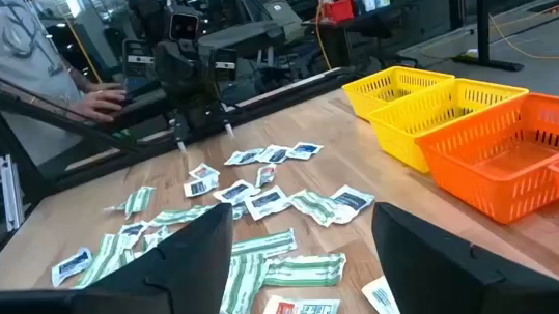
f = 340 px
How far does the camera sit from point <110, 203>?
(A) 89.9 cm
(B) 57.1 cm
(B)
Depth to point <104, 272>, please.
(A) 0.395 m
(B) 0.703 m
(A)
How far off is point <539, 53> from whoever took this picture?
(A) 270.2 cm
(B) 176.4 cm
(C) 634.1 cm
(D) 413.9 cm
(A)
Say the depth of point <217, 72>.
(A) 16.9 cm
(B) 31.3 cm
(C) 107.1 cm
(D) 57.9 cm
(D)
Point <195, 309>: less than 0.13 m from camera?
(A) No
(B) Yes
(B)
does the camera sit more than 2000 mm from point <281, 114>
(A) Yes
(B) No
(B)
